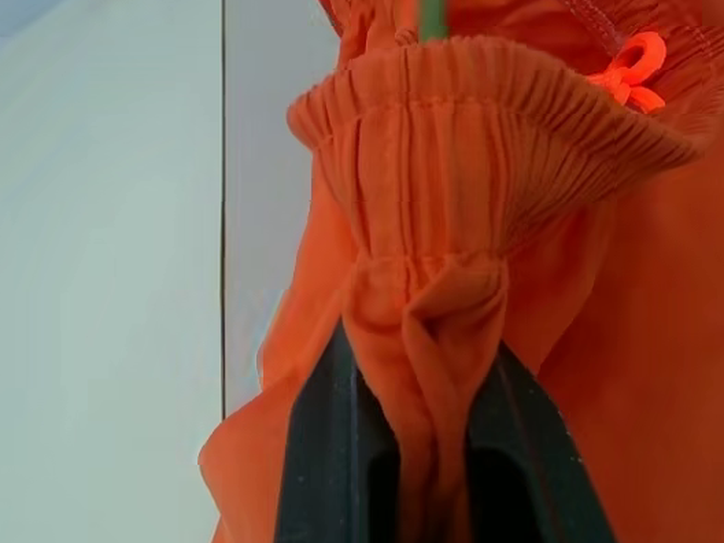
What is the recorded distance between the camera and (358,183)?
0.070 meters

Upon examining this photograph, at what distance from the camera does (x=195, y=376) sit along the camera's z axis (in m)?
0.320

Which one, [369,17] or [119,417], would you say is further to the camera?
[119,417]

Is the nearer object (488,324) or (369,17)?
(488,324)

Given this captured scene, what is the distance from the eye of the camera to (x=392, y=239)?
2.68 inches

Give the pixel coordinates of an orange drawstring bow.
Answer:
(628, 71)

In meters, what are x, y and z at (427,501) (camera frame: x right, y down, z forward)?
(0.008, 0.027, 0.063)

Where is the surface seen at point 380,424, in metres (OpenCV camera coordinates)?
(0.002, 0.018, 0.062)

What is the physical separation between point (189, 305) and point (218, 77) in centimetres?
20.8

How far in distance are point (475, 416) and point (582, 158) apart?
0.124ft

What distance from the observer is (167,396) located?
0.323 m

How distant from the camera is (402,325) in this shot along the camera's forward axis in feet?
0.214

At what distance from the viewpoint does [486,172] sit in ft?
0.219

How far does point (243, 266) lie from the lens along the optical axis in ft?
1.119

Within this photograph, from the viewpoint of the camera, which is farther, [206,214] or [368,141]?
[206,214]

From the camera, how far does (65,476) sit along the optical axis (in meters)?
0.337

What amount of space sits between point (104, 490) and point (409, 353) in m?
0.321
